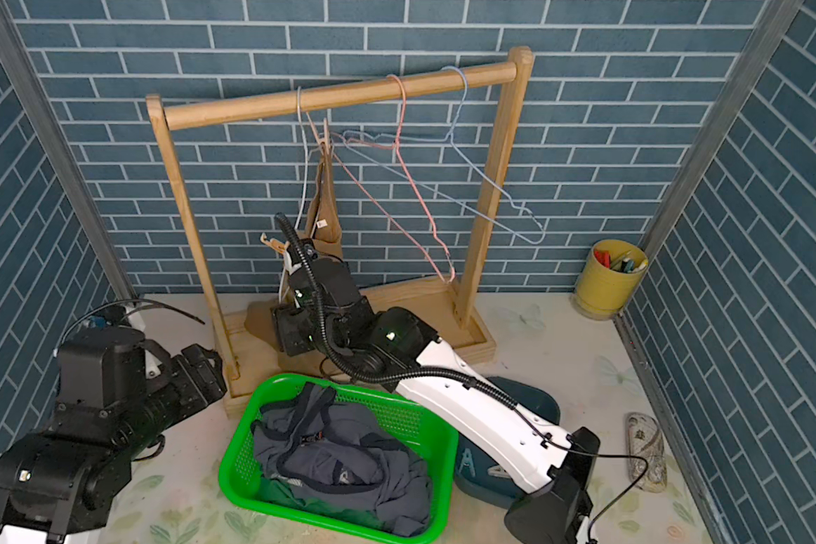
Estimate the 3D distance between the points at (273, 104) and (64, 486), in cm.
53.3
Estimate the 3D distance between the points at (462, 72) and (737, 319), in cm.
63.7
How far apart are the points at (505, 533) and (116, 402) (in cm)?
43.1
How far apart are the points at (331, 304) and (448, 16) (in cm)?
55.4
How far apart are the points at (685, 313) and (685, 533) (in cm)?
43.1
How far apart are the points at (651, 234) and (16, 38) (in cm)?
123.3
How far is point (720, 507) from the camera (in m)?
0.953
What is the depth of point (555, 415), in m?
0.959
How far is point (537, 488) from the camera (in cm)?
52.3
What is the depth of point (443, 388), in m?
0.534
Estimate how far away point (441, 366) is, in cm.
54.7
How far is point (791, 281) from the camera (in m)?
0.787
